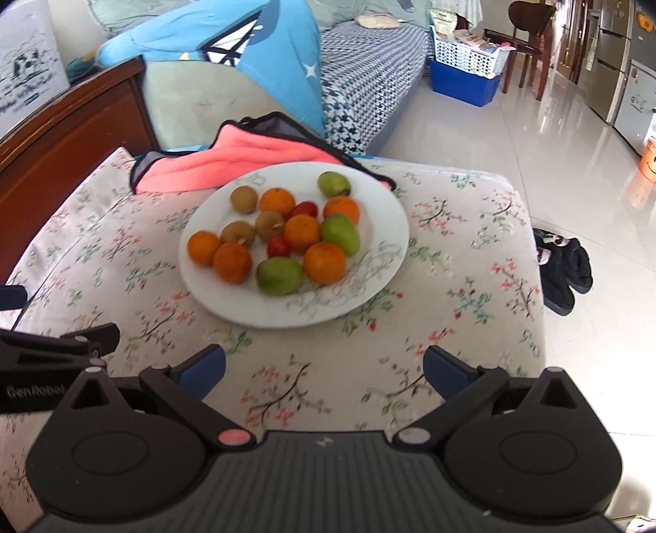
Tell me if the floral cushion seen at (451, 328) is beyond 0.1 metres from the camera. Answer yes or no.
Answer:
yes
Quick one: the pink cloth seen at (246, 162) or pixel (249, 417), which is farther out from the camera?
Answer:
the pink cloth seen at (246, 162)
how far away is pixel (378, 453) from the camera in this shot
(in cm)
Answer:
roughly 5.1 centimetres
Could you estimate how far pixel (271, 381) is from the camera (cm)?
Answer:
roughly 19.0 centimetres
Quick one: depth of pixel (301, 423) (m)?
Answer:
roughly 0.172 metres
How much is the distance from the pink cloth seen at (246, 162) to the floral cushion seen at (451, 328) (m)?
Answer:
roughly 0.283 metres
